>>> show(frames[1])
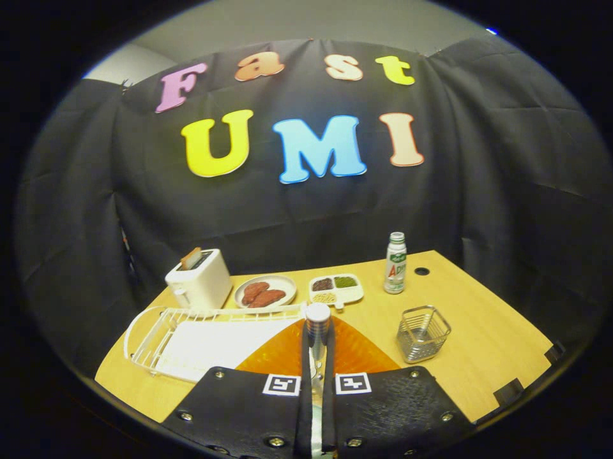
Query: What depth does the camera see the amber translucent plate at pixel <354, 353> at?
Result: Around 8.7 cm.
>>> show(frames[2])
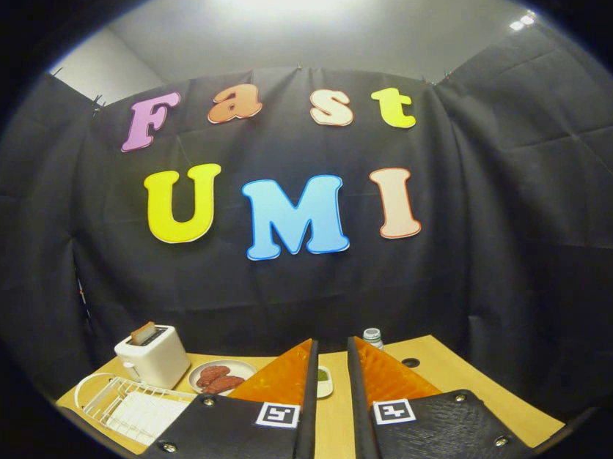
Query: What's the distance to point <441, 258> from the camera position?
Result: Around 83.5 cm.
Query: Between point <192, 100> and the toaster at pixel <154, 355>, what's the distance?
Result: Around 110.4 cm.
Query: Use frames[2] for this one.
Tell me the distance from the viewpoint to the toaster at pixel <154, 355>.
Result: Around 41.1 cm.
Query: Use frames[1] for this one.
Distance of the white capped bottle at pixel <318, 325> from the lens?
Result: Around 10.3 cm.
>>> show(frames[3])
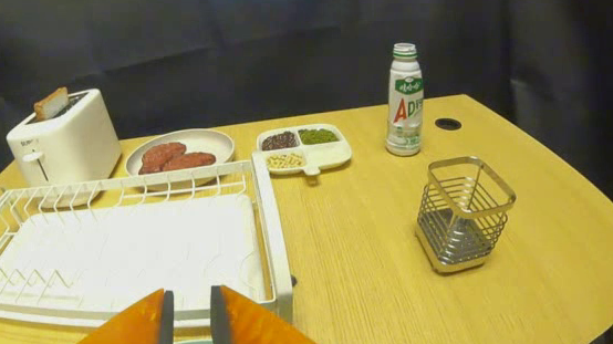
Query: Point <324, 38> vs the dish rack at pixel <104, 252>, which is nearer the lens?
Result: The dish rack at pixel <104, 252>.
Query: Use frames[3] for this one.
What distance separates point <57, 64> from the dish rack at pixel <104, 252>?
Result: Around 58.3 cm.
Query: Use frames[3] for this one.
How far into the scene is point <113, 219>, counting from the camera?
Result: Around 45.2 cm.
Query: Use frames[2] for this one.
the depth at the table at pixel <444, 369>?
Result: Around 42.0 cm.
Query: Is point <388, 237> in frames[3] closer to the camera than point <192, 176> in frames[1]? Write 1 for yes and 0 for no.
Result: 1
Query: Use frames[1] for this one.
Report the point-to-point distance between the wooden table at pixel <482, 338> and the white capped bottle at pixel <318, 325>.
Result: Around 42.7 cm.
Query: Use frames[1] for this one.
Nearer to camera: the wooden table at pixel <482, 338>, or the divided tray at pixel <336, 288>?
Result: The wooden table.
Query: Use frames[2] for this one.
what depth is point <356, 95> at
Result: Around 92.8 cm.
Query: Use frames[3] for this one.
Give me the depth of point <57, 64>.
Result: Around 65.7 cm.
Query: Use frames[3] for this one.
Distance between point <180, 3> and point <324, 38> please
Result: Around 34.7 cm.
